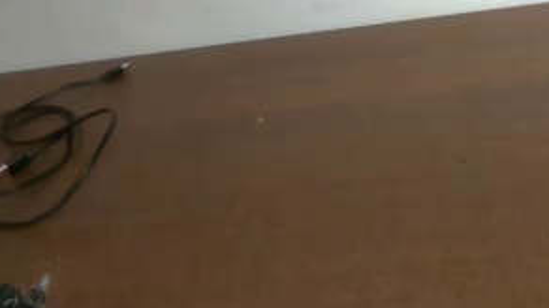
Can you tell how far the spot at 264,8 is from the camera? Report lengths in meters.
The camera is 0.619 m from the spot at 264,8.
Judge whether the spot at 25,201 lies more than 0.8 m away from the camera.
No.
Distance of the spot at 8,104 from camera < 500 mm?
No.
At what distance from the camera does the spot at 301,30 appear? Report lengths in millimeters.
I'd estimate 627 mm.
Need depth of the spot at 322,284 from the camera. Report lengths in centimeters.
Roughly 33.4 cm from the viewpoint.
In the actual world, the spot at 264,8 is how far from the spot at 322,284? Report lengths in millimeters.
About 361 mm apart.
